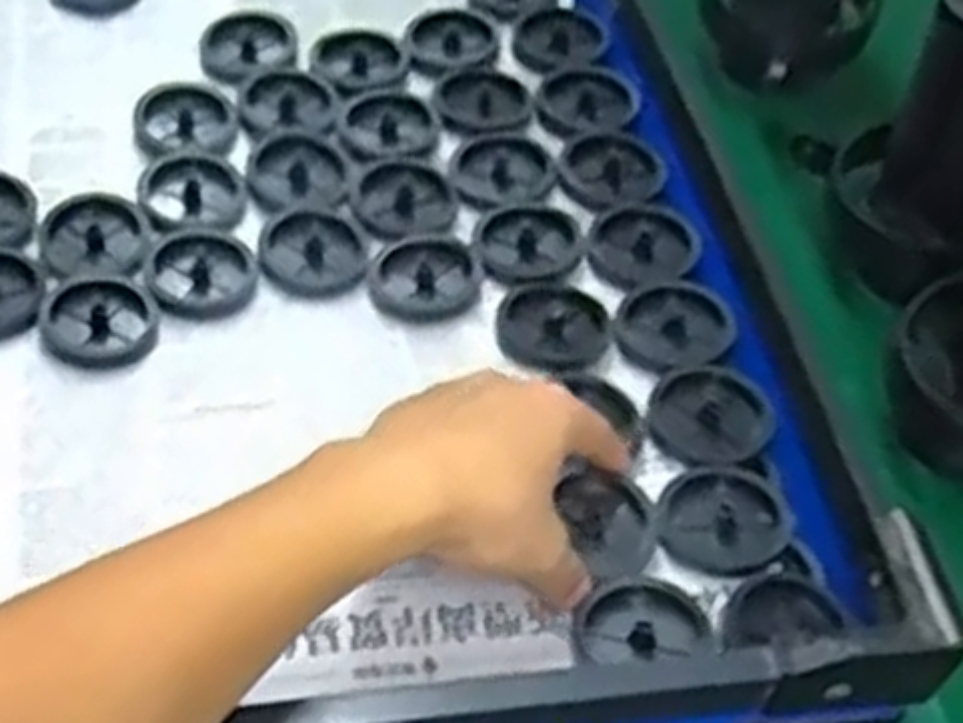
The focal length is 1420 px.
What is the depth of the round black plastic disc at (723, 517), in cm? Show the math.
Opposite edges: (656, 523), (789, 523)
True size ≈ 5.5 cm
Size in pixels = 789 - 656 = 133 px
Depth = focal length * true size / size in pixels = 1420 * 5.5 / 133 = 58.7 cm
